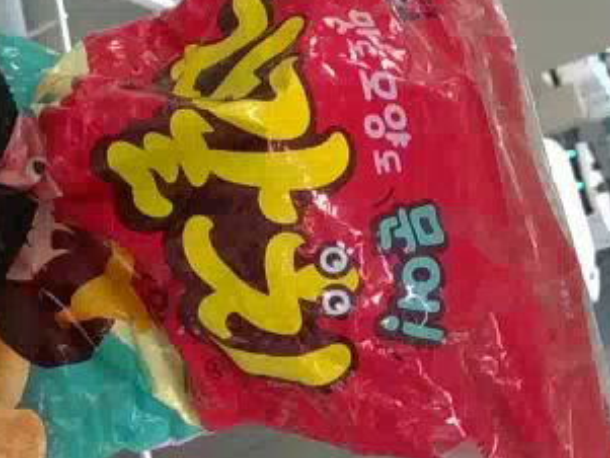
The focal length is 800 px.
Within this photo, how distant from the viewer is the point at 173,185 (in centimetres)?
17.9

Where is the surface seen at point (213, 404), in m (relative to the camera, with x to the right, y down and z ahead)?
(-0.023, 0.044, 0.206)

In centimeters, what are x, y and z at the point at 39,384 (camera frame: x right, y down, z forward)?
(-6.8, 4.0, 20.6)

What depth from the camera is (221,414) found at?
206 millimetres

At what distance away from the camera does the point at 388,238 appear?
0.169m

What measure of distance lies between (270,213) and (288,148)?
0.015 meters

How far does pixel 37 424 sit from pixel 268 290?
7.3cm

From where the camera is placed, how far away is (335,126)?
166 millimetres

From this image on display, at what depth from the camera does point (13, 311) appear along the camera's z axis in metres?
0.200

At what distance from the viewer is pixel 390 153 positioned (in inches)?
6.55

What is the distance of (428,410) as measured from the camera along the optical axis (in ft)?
0.577

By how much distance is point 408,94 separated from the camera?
0.166 metres

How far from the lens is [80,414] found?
20.8cm

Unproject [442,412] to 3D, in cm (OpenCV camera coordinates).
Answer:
(3.0, 3.9, 17.5)
